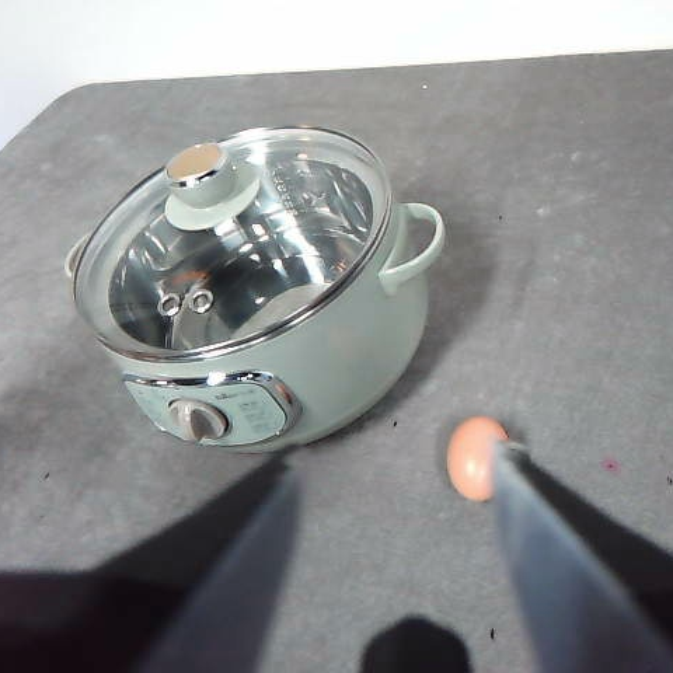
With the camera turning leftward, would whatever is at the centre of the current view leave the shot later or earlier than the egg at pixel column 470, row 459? Later.
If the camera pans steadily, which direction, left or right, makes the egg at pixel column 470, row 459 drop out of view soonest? Left.
